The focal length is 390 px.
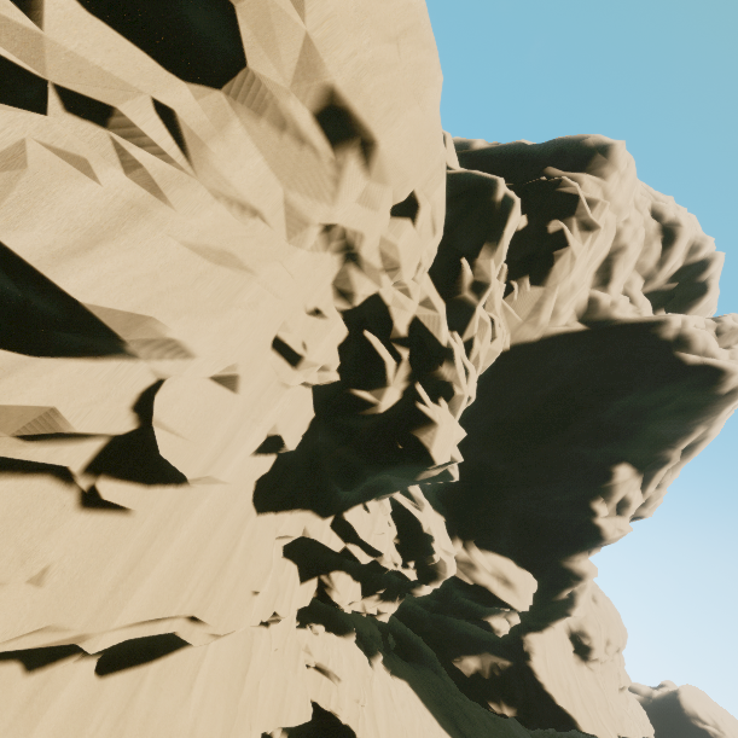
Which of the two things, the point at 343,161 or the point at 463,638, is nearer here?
the point at 343,161

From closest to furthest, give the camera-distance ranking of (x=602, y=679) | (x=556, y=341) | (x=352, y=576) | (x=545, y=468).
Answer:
(x=352, y=576) < (x=556, y=341) < (x=545, y=468) < (x=602, y=679)

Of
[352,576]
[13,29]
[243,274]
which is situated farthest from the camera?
[352,576]

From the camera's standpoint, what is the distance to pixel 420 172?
30.8 ft

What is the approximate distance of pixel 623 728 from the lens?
28.1m

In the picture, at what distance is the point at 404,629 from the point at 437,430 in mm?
34581

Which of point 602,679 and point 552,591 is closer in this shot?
point 552,591

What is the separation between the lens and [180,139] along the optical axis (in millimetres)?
4996

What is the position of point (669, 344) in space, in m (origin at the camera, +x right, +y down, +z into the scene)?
(17.84, -1.45, 23.21)

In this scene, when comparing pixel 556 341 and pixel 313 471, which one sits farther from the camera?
pixel 556 341

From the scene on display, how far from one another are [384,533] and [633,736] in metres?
33.5

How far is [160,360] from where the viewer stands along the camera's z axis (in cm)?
630

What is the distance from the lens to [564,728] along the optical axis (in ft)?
87.5

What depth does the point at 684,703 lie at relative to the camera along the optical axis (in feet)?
231

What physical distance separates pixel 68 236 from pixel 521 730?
151 feet

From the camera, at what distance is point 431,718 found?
25.6 m

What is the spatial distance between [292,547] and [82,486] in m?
10.2

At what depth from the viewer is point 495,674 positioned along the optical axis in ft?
91.3

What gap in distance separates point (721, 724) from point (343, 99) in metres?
107

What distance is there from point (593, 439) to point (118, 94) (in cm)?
2877

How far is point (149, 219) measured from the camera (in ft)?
16.6

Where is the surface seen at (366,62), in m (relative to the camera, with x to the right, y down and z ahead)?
(-0.04, -4.64, 5.79)

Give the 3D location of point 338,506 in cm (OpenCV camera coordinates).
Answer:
(-122, 548, 1544)
